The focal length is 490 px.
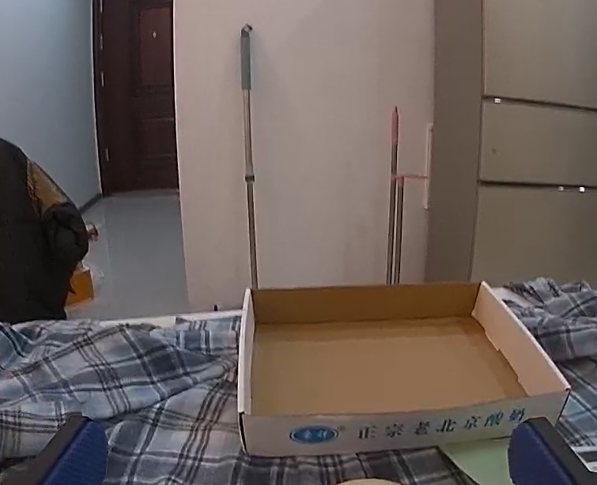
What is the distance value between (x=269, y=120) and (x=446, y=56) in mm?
659

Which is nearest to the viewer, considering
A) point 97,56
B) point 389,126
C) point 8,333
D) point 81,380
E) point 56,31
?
point 81,380

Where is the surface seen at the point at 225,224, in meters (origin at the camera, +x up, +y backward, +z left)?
(0.067, -1.796, 0.270)

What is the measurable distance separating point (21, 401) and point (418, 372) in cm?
32.1

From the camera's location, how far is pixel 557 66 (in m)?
1.207

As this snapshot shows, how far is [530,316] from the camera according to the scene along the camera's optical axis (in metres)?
0.461

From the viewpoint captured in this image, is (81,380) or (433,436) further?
(81,380)

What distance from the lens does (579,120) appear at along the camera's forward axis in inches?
49.61

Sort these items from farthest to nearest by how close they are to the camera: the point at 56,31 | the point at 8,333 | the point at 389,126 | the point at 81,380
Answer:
the point at 56,31, the point at 389,126, the point at 8,333, the point at 81,380

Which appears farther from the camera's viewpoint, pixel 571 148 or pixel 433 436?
pixel 571 148

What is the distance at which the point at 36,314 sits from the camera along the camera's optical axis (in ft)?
4.384

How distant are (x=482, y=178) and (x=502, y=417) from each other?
1.128m

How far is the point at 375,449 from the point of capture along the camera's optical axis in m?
0.304

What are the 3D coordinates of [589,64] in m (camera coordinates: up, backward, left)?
(0.554, -1.202, -0.864)

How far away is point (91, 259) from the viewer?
108.58 inches

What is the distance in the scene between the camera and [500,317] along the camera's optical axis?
0.422 meters

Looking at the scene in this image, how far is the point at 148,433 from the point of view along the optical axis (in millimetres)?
324

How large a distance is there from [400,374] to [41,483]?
1.160 feet

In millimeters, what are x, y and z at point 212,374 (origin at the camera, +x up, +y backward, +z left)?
(-111, -396, 73)

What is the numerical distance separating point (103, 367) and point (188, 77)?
145.9 centimetres

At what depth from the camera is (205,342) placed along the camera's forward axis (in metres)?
0.441

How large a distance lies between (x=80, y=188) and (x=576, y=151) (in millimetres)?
3625
